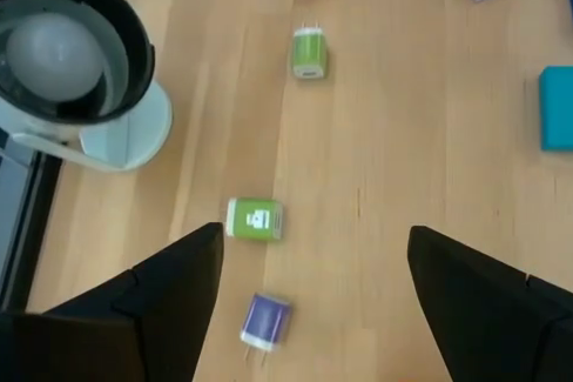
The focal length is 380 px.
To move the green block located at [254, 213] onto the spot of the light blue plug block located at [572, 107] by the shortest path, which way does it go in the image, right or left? right
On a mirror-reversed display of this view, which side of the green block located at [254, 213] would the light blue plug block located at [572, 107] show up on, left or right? left
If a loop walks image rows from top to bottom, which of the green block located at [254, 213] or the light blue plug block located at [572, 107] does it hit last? the green block
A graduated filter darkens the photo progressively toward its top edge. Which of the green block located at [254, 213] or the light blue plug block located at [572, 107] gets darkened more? the light blue plug block
